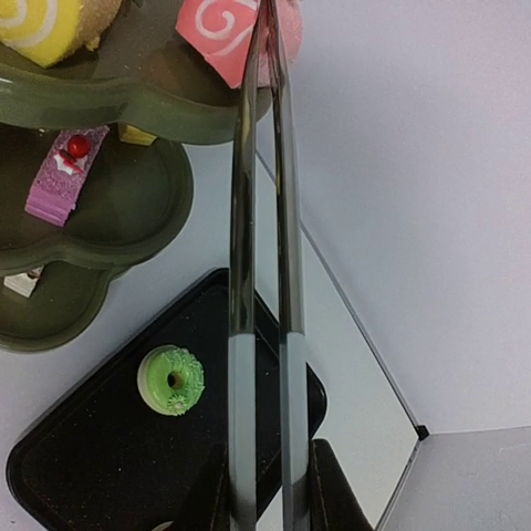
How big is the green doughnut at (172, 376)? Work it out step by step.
True size ≈ 6.6 cm
Edges: (146, 356), (194, 404)
Size in pixels = √((194 - 146)² + (404 - 356)²) = 68 px
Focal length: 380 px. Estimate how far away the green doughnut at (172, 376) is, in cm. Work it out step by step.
Depth = focal length · true size / size in pixels = 380 · 6.6 / 68 = 36.9 cm
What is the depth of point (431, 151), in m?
0.449
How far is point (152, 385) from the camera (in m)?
0.335
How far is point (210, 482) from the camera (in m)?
0.069
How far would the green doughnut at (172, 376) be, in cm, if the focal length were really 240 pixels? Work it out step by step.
Depth = focal length · true size / size in pixels = 240 · 6.6 / 68 = 23.3 cm
